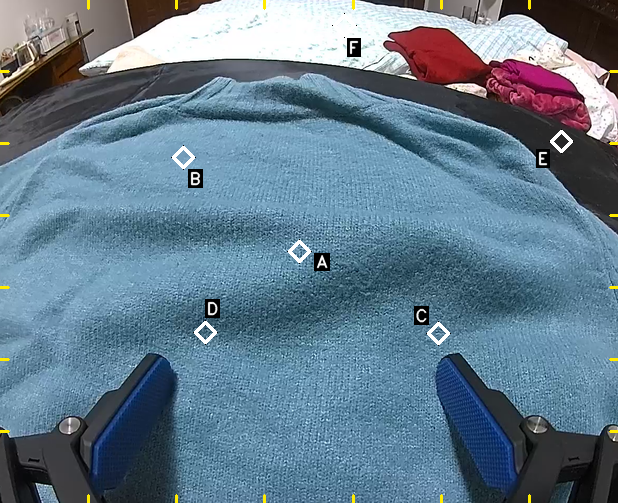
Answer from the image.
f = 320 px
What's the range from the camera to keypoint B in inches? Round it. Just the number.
7
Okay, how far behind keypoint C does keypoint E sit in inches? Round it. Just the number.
5
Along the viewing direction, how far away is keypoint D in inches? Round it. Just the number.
4
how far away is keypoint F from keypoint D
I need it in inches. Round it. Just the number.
49
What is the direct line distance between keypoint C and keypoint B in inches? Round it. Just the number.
6
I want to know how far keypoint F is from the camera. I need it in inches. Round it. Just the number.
39
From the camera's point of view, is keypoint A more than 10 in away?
no
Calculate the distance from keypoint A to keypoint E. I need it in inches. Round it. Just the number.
12
